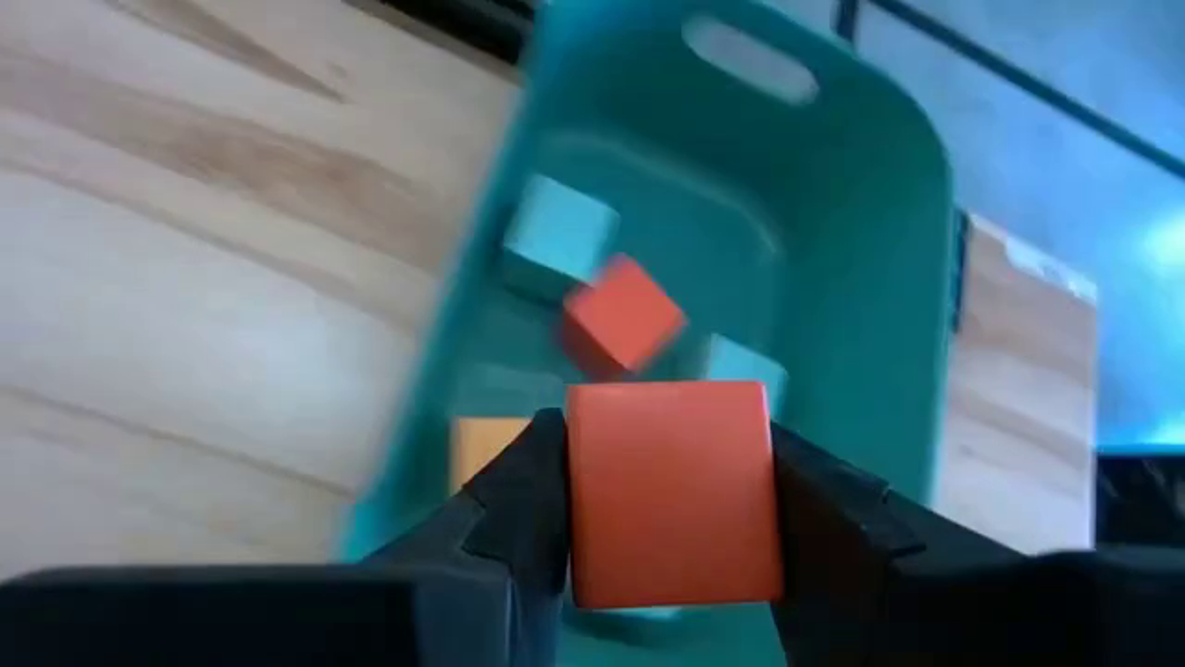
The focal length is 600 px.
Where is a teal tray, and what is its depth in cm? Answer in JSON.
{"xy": [871, 223], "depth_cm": 22.1}
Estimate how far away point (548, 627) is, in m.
0.088
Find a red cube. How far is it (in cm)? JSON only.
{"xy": [667, 490], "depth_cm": 8.5}
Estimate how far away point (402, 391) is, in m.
0.204
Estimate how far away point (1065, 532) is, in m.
0.286
